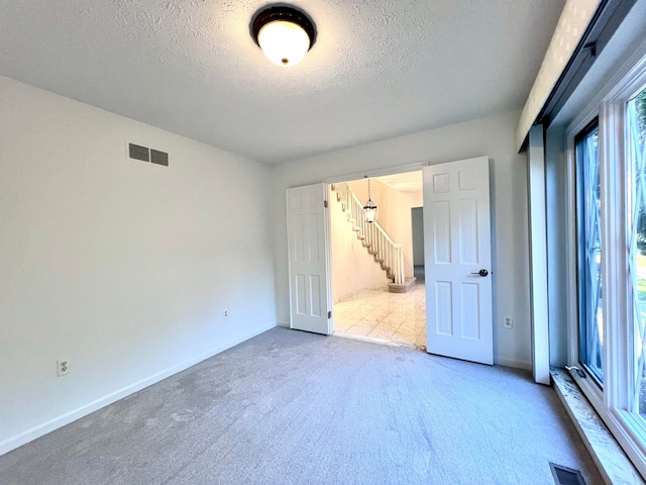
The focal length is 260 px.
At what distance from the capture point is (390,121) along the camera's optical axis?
103 inches

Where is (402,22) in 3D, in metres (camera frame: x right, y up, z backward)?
(0.43, 1.18, -1.40)

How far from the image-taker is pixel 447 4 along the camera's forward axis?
4.27 ft

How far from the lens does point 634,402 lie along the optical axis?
4.79 feet

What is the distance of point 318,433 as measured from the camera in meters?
1.73

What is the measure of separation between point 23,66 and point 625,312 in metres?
3.92

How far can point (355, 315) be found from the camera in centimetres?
445

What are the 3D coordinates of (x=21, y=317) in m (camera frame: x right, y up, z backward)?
(-2.06, -0.51, -1.78)

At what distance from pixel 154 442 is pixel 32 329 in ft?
3.82

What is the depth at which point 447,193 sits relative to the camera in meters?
2.70

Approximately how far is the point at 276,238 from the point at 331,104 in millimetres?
2258

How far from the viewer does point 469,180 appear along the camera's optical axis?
8.50 ft

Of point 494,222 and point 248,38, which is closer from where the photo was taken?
point 248,38

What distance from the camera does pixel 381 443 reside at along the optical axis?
163 cm

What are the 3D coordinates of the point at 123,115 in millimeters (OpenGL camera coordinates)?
(-1787, 1136, -2334)

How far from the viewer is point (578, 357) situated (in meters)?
2.12

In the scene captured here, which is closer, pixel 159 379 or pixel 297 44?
pixel 297 44

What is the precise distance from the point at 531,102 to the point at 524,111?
246 millimetres

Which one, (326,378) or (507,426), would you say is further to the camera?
(326,378)

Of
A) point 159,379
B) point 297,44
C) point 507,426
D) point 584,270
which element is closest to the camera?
point 297,44

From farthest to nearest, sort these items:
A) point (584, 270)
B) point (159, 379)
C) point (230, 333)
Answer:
point (230, 333) → point (159, 379) → point (584, 270)

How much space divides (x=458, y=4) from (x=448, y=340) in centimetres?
272

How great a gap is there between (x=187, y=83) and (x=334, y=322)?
3.48 metres
